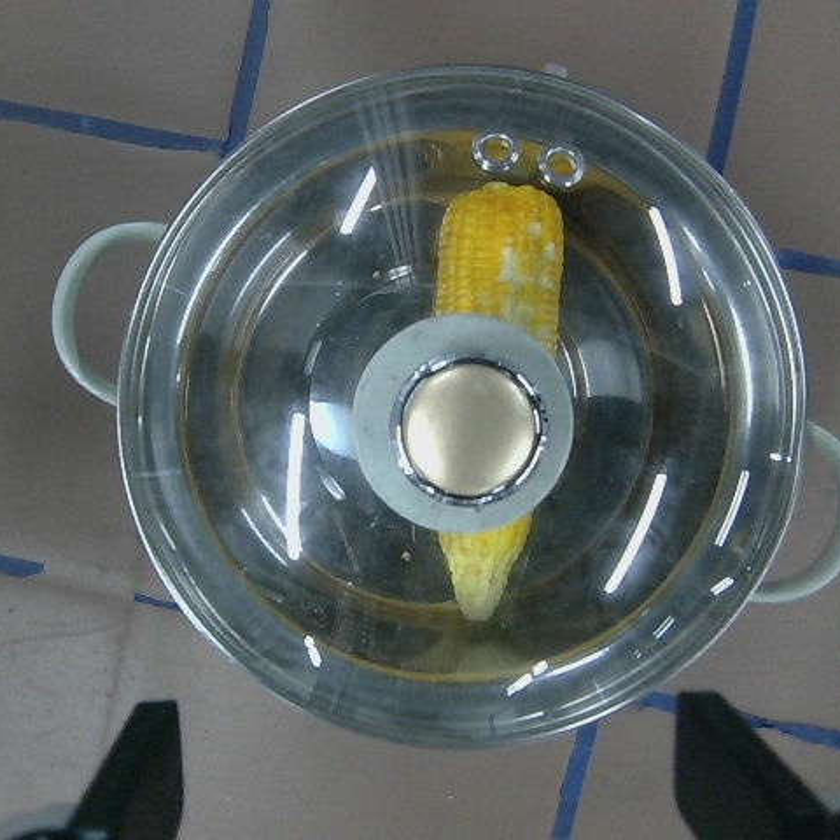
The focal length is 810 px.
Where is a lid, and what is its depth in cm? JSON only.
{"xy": [461, 515], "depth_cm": 25.2}
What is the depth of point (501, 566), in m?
0.341
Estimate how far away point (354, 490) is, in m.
0.385
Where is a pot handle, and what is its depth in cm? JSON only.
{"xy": [107, 240], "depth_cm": 30.1}
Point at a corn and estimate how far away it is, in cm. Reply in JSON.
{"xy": [501, 249], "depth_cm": 32.0}
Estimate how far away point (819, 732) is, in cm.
42.0
